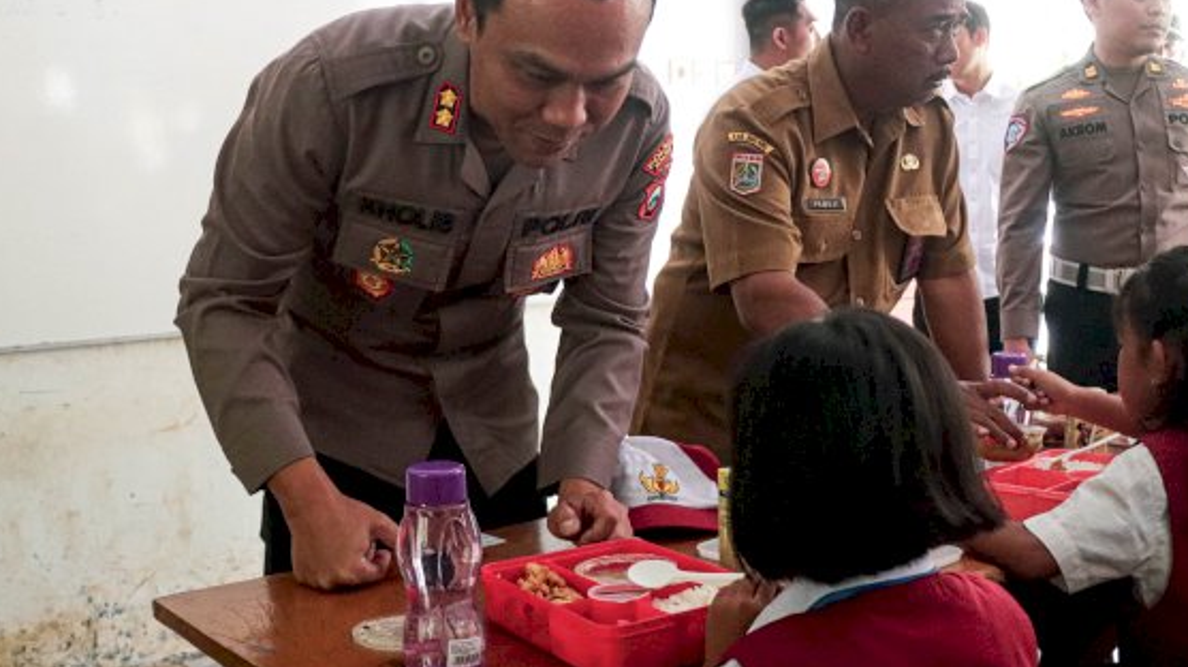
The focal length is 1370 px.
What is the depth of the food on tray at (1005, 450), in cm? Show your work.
Edges: (978, 443), (1038, 446)
Real size ≈ 9.4 cm
Size in the image = √((1038 − 978)² + (446 − 443)²) = 60 px
Depth = focal length × real size / size in the image = 1370 × 9.4 / 60 = 214.6 cm
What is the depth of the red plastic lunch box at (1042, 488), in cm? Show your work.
Edges: (991, 487), (1115, 453)
Real size ≈ 18.1 cm
Size in the image = √((1115 − 991)² + (487 − 453)²) = 129 px
Depth = focal length × real size / size in the image = 1370 × 18.1 / 129 = 192.2 cm
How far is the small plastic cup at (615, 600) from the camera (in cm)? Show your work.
Edges: (588, 605), (649, 603)
Real size ≈ 6.2 cm
Size in the image = √((649 − 588)² + (605 − 603)²) = 61 px
Depth = focal length × real size / size in the image = 1370 × 6.2 / 61 = 139.2 cm
